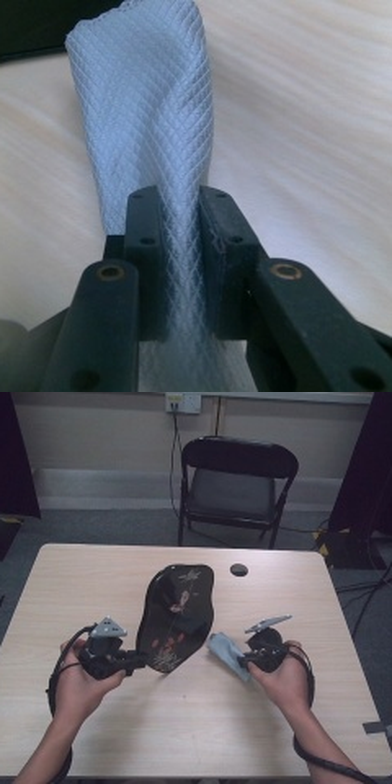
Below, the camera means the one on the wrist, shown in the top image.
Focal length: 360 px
How distant is the grey cloth at (146, 105) from the point at (240, 152)? No need to be exact. Answer in a sentence.
Measured in 3D, the distance from the point at (240, 152) to the grey cloth at (146, 105) is 0.06 m.
Please estimate how far the point at (144, 151) lies from the point at (391, 62). No need to be exact. Answer in a sentence.
The distance of the point at (144, 151) from the point at (391, 62) is about 0.13 m.
What's the z-distance of the grey cloth at (146, 105) from the camera? No need to be exact. Answer in a sentence.
Seen from the camera, the grey cloth at (146, 105) lies at a depth of 0.11 m.
Give me the depth of the point at (144, 151). No need to be exact. Answer in a sentence.
Seen from the camera, the point at (144, 151) lies at a depth of 0.11 m.
Estimate how far from the lens the point at (265, 376) is. No need to be exact. Answer in a sentence.
The point at (265, 376) appears at a camera distance of 0.07 m.
